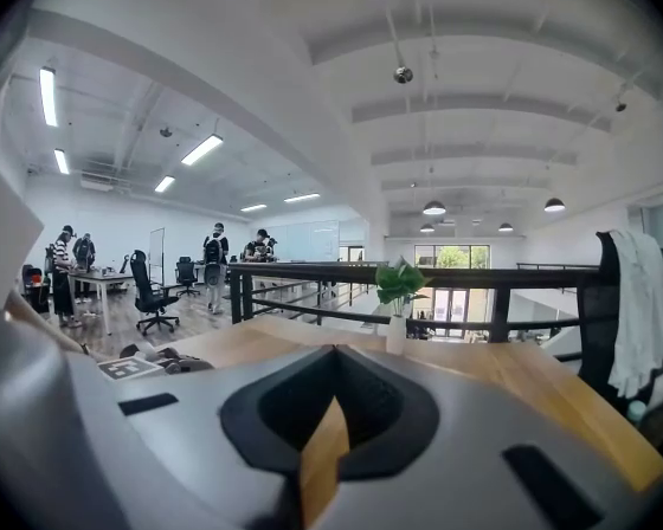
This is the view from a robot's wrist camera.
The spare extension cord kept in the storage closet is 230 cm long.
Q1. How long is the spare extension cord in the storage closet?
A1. The spare extension cord is 230 cm long.

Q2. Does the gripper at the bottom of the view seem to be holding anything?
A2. No, nothing appears to be held in the gripper.

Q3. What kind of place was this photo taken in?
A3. It was taken indoors in a bright, open office or workshop space with white walls and ceilings.

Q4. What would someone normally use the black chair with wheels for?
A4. It is normally used for sitting on while working at a desk.

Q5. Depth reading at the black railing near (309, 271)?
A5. 2.9 feet

